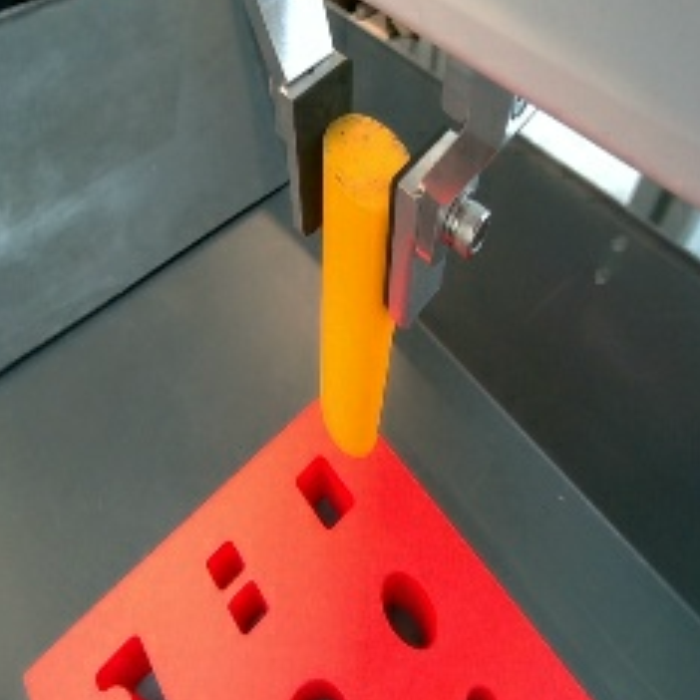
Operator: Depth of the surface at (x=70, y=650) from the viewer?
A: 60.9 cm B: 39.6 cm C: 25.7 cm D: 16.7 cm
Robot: C: 25.7 cm
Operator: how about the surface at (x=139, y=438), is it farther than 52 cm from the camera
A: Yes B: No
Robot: B: No
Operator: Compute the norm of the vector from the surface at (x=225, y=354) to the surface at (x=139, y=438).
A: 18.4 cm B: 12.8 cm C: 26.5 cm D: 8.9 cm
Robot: D: 8.9 cm
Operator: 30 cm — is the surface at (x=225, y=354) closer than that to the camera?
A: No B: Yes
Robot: A: No
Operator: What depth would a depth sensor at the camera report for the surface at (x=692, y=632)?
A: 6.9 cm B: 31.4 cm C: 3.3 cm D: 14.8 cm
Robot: B: 31.4 cm
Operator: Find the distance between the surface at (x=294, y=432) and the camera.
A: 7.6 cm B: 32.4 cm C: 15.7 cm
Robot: B: 32.4 cm
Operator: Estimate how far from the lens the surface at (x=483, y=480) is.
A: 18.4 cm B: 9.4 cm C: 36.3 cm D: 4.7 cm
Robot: C: 36.3 cm
